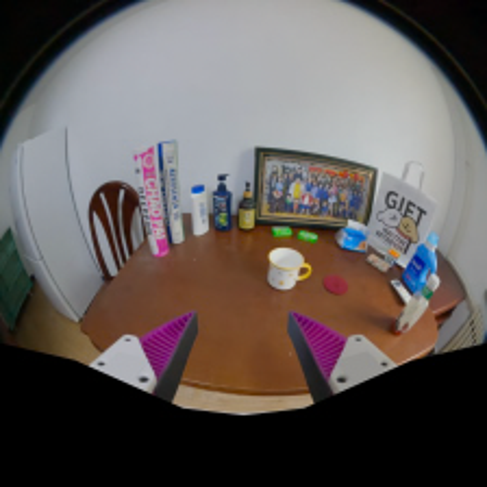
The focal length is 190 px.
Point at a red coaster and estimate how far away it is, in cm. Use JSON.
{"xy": [335, 285], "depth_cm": 54.3}
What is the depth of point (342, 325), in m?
0.421
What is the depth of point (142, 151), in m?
0.445
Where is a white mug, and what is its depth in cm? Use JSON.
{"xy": [283, 277], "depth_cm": 50.4}
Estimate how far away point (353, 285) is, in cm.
54.3
